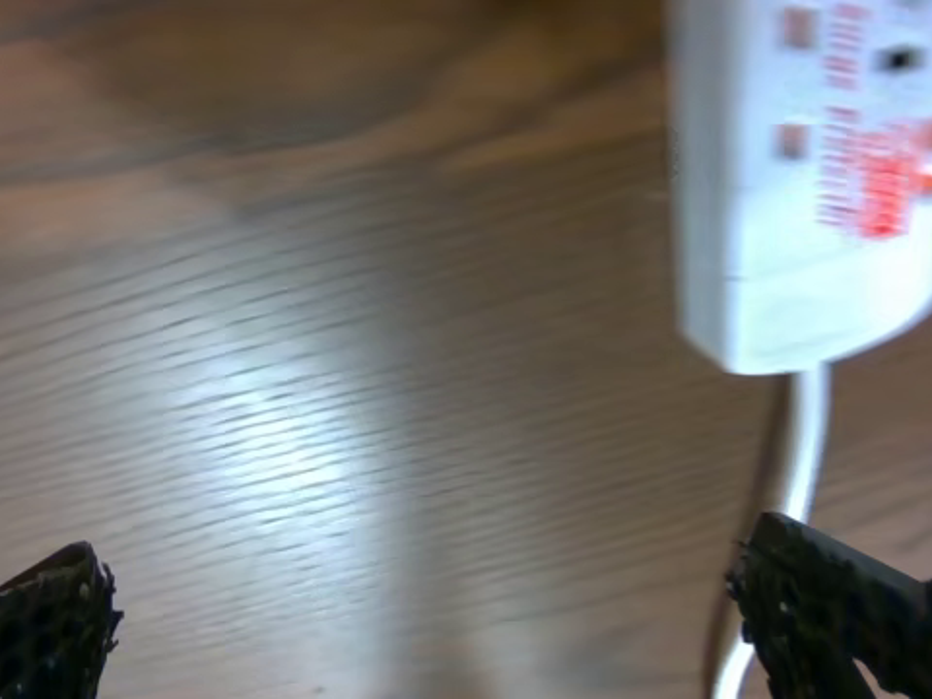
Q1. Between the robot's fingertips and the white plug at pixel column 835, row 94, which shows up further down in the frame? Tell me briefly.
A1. In the frame, the robot's fingertips appear further down.

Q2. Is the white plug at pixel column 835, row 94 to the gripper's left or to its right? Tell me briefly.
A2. Looks like right.

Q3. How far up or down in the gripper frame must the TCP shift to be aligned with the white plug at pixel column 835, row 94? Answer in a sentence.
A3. Moving 2.6 inches up aligns it.

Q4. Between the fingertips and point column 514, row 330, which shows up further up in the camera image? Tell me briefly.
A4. Point column 514, row 330 is further up in the camera image.

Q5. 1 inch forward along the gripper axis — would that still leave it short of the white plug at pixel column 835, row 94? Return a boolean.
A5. True

